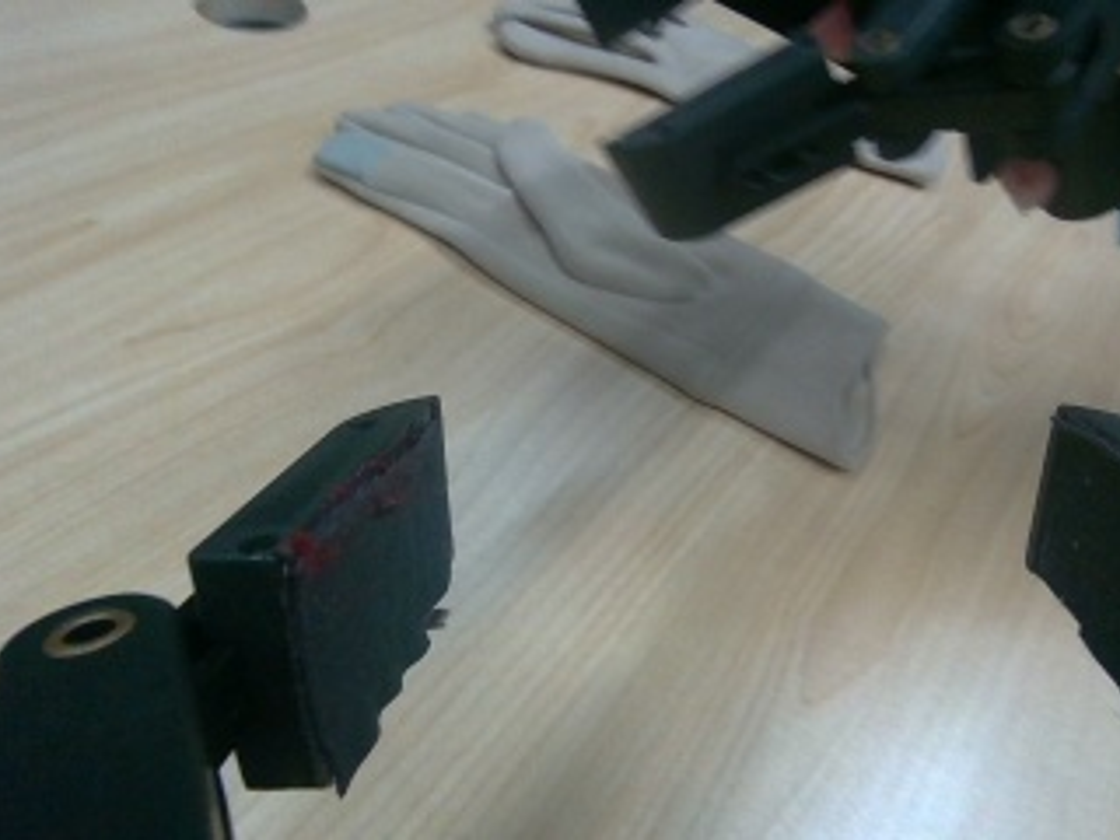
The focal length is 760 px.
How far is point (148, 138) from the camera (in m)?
0.295
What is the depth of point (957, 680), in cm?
22.0
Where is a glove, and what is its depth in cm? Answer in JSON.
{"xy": [701, 306], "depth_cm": 28.6}
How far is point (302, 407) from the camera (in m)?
0.231
